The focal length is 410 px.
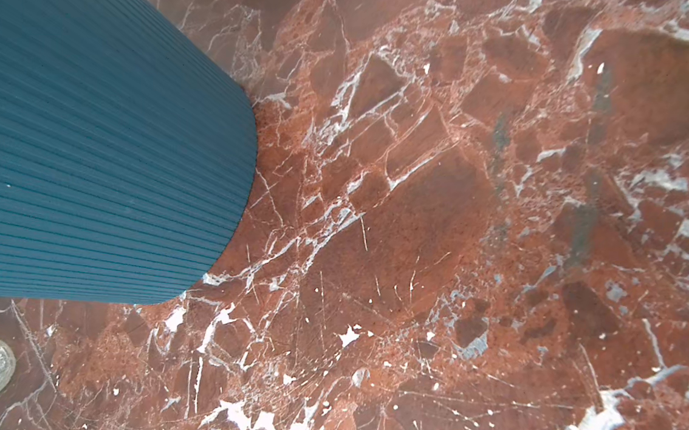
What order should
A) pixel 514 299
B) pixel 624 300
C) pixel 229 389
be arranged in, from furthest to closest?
pixel 229 389 → pixel 514 299 → pixel 624 300

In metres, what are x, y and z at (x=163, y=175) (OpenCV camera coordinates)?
(-0.105, -0.021, 0.264)

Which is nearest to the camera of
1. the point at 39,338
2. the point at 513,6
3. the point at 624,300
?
the point at 624,300

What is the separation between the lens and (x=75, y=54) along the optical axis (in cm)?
22.0

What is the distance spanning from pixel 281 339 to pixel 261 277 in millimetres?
45

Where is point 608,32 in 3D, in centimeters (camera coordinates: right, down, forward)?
(14.1, -9.0, 20.8)

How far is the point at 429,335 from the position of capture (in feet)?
0.70

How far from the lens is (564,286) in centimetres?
18.5

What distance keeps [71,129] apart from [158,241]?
3.19 inches

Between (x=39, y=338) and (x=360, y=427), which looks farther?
(x=39, y=338)

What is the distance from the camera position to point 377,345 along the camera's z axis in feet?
0.76

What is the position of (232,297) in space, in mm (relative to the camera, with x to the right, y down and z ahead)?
(-78, 56, 303)

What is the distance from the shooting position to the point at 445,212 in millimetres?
231

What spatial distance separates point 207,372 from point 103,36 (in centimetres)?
19.9

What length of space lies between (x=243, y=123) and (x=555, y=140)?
21.9 cm

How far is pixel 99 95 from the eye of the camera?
23.0cm

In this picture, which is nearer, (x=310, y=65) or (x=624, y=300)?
(x=624, y=300)

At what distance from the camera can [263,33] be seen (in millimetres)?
368

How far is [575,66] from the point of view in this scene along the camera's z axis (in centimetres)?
21.3

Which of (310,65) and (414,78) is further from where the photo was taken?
(310,65)

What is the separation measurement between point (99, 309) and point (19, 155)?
0.21m

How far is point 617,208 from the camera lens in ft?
0.59

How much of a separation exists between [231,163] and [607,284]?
0.809 ft
